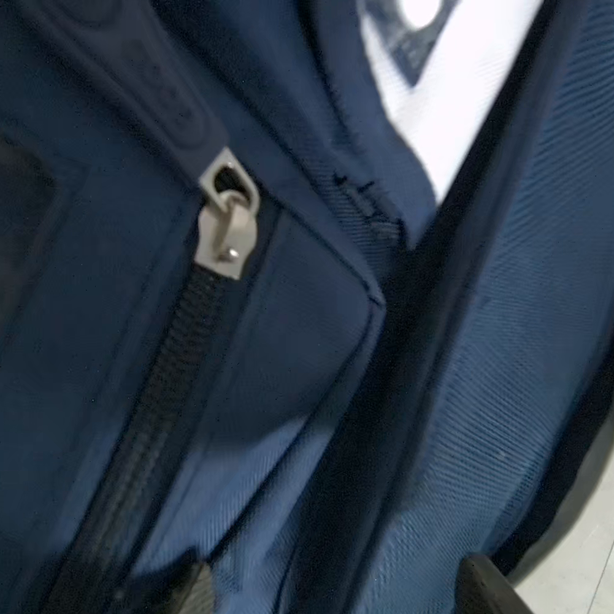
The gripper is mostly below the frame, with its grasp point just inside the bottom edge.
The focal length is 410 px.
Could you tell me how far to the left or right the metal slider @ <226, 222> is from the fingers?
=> For the metal slider @ <226, 222>: 1.8 centimeters left.
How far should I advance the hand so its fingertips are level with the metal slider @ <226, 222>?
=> I'd say 1.0 centimeters.
